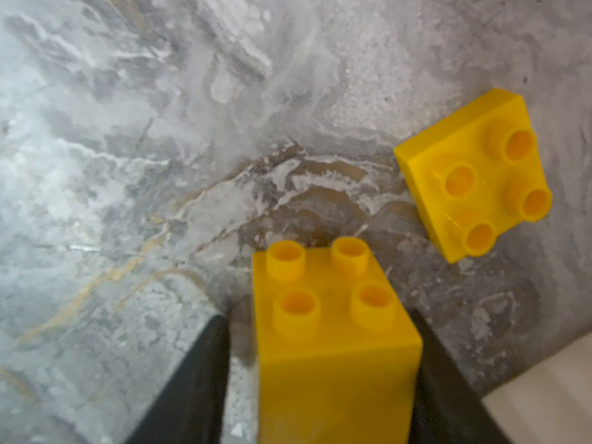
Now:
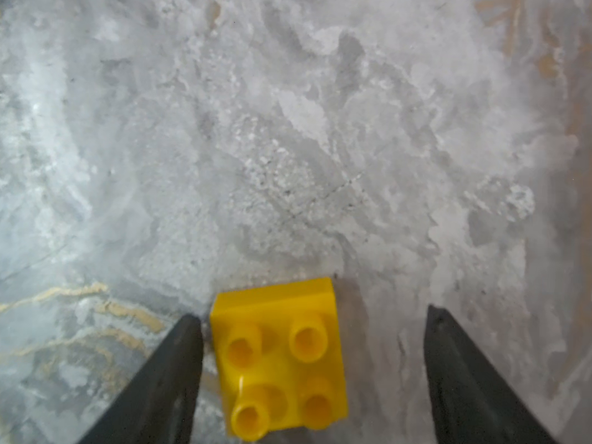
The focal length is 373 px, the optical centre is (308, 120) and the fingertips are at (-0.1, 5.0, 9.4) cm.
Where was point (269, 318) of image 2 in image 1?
[475, 136]
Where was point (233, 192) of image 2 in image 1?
[420, 10]
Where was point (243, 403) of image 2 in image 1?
[469, 223]
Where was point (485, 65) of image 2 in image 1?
out of view
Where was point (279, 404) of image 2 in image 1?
[501, 209]
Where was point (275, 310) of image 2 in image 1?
[481, 126]
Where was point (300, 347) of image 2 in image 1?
[512, 152]
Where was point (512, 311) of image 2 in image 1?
out of view
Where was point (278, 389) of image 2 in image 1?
[496, 199]
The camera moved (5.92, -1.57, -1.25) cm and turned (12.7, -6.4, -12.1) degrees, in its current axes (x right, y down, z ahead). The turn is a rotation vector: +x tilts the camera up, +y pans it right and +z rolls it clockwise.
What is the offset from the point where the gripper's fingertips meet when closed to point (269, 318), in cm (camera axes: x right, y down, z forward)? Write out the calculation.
Match in image 1: (475, 136)
Lens distortion: small
Without the rotation = (475, 136) rotated by (-12.7, 6.4, 12.1) degrees = (520, 268)
Parallax in x = 520 − 269 = 251 px
Pixels from centre = 520 − 308 = 212 px
Depth = (focal length × move right − pixels from centre × move ahead) / parallax = (373 × 5.92 − 212 × (-1.25)) / 251 = (2208.16 − (-265)) / 251 = 2473.16 / 251 = 9.9 cm
Right of the camera ≈ -1.0 cm
Down from the camera ≈ 4.9 cm
From the fingertips = (right, down, depth) − fingertips = (-1.0, 4.9, 9.9) − (-0.1, 5.0, 9.4) = (-0.9, -0.1, 0.5) cm
Would closing now pinch that exact spot? yes
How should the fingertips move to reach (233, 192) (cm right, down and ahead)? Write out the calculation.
Match in image 1: (420, 10)
Lens distortion: small
Without the rotation = (420, 10) rotated by (-12.7, 6.4, 12.1) degrees = (475, 123)
Parallax in x = 475 − 233 = 242 px
Pixels from centre = 475 − 308 = 167 px
Depth = (focal length × move right − pixels from centre × move ahead) / parallax = (373 × 5.92 − 167 × (-1.25)) / 242 = (2208.16 − (-208.75)) / 242 = 2416.91 / 242 = 10.0 cm
Right of the camera = (x − centre x) × depth / focal length = (233 − 308) × 10.0 / 373 = -2.0 cm
Down from the camera = (y − centre y) × depth / focal length = (192 − 120) × 10.0 / 373 = 1.9 cm
From the fingertips = (right, down, depth) − fingertips = (-2.0, 1.9, 10.0) − (-0.1, 5.0, 9.4) = (-1.9, -3.1, 0.6) cm
Would closing now pinch that exact spot? no
